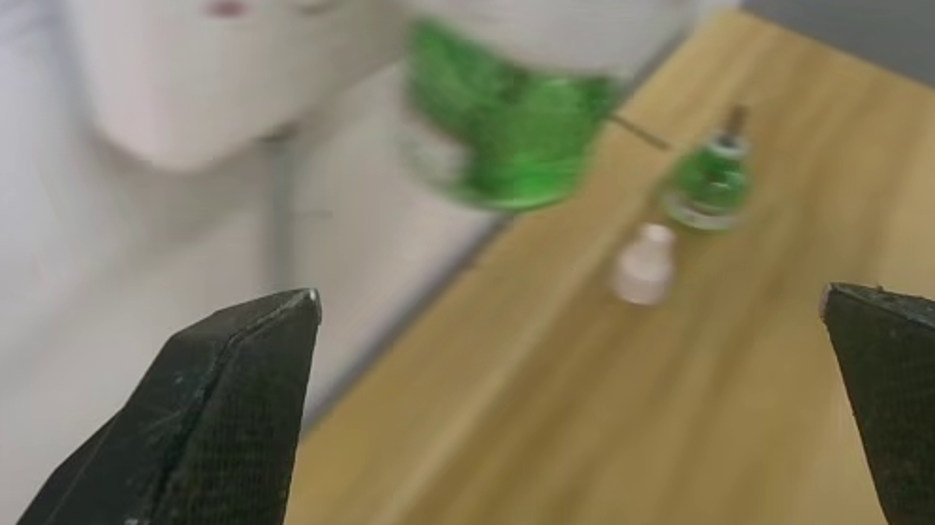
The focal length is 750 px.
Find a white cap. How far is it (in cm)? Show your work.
Location: (646, 264)
Edges: (636, 304), (655, 225)
Span in the image = √((655 − 636)² + (304 − 225)²) = 81 px
Real span ≈ 4.2 cm
Distance = focal length × real span / span in the image = 750 × 4.2 / 81 = 38.9 cm
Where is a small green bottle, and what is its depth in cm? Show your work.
Location: (708, 189)
Edges: (687, 154), (750, 180)
Span in the image = √((750 − 687)² + (180 − 154)²) = 68 px
Real span ≈ 3.8 cm
Distance = focal length × real span / span in the image = 750 × 3.8 / 68 = 41.9 cm
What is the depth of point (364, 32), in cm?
17.3
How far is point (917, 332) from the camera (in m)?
0.080
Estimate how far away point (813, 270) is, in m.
0.421
